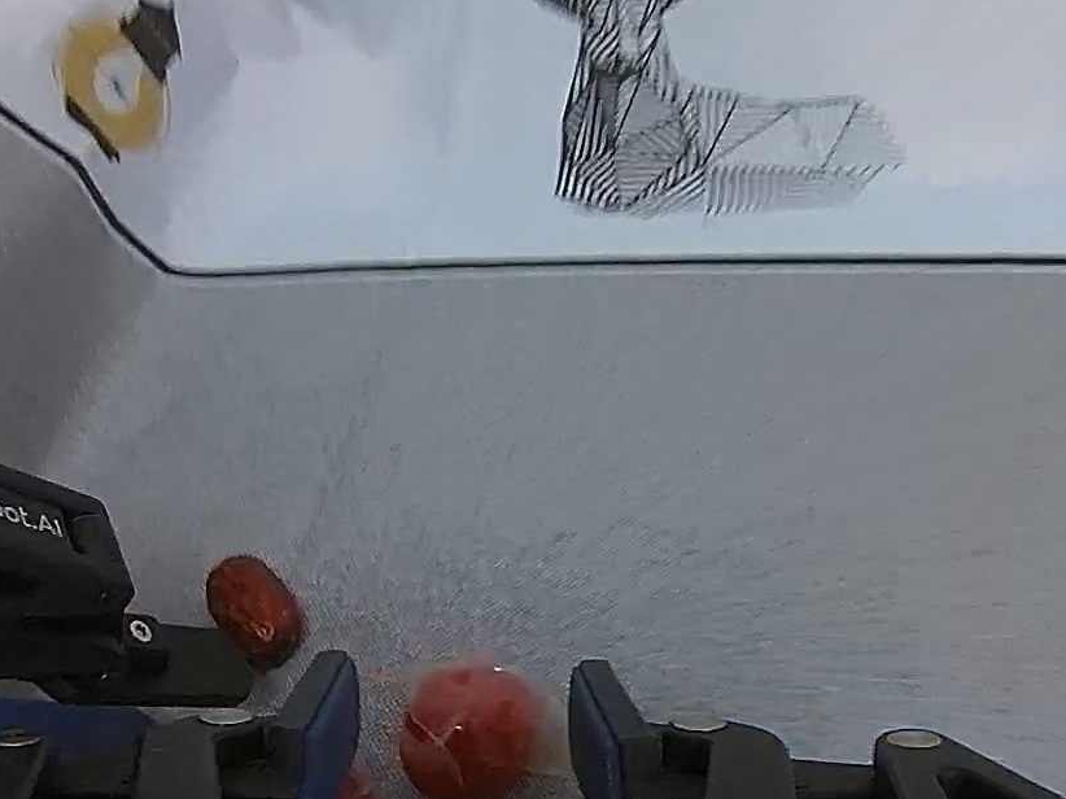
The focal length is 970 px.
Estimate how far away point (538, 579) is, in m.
0.243
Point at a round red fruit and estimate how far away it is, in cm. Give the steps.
Location: (468, 736)
Edges: (402, 720), (535, 753)
Apparent size = √((535 - 402)² + (753 - 720)²) = 137 px
Actual size ≈ 2.9 cm
Distance from the camera = focal length · actual size / apparent size = 970 · 2.9 / 137 = 20.5 cm
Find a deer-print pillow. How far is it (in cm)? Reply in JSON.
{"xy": [668, 12], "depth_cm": 34.3}
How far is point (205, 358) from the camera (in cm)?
33.5
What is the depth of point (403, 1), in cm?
39.4
